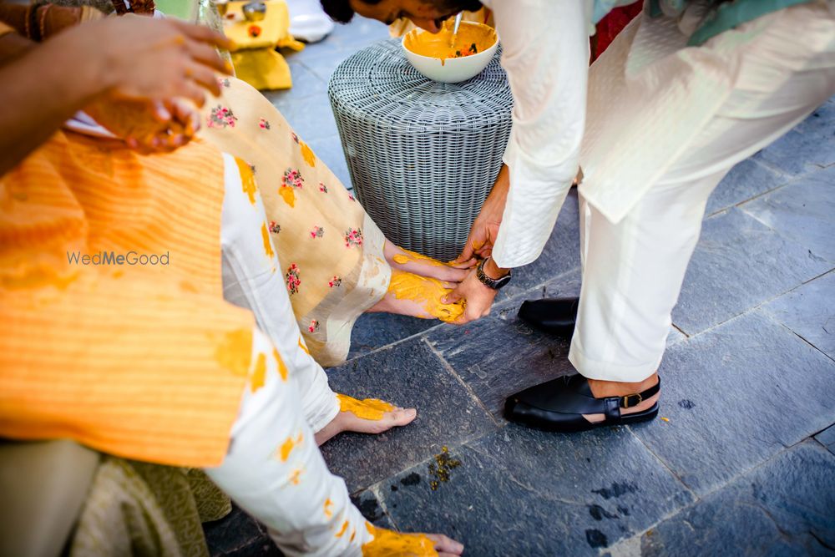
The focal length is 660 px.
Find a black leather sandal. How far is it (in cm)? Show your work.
Location: (573, 404)
Edge pixels: (504, 406), (656, 406)
Span in the image = 656 - 504 = 152 px
Actual span ≈ 27.4 cm
Depth = focal length * actual span / span in the image = 660 * 27.4 / 152 = 119.0 cm
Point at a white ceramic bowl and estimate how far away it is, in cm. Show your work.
Location: (450, 63)
Edge pixels: (409, 62), (489, 62)
Span in the image = 489 - 409 = 80 px
Actual span ≈ 17.1 cm
Depth = focal length * actual span / span in the image = 660 * 17.1 / 80 = 141.1 cm
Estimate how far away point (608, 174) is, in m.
0.97
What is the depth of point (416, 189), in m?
1.44
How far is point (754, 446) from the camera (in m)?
1.17
